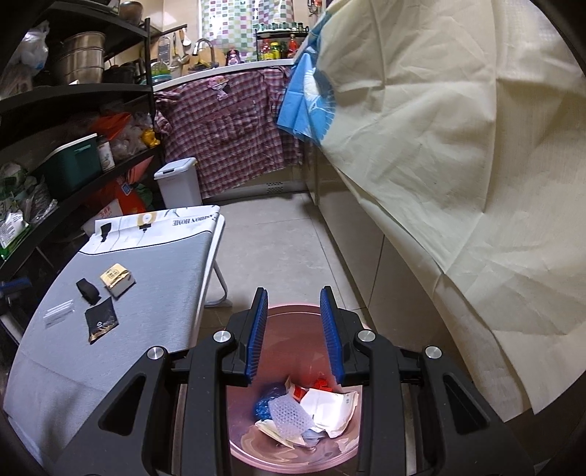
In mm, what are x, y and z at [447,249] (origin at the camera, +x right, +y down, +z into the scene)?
(121, 7, 145)

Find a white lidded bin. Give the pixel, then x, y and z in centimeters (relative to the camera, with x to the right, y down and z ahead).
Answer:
[180, 181], at (-56.1, -29.5, 99.3)

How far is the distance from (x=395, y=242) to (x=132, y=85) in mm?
1204

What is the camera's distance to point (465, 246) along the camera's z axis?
128mm

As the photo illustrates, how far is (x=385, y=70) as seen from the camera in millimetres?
215

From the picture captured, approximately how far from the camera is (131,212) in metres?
0.837

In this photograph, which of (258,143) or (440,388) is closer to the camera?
(440,388)

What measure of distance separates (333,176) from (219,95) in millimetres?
820

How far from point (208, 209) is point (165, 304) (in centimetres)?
30.1

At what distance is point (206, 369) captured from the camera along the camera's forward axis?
60 mm

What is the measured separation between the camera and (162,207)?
3.633ft

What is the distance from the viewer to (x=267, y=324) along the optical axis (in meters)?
0.337

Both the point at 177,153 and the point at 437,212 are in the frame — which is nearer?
the point at 437,212

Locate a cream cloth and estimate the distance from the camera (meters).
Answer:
[457, 164], 0.132 meters

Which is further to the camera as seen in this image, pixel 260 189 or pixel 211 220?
pixel 260 189

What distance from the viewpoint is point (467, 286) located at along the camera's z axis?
0.391 ft

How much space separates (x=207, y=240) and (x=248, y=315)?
1.182 ft

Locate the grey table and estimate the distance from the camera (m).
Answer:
(154,293), 0.312 m

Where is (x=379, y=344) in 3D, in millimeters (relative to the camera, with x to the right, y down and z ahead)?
(32, 39, 72)

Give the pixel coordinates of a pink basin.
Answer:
(293, 454)

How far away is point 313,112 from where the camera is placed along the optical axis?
20.26 inches
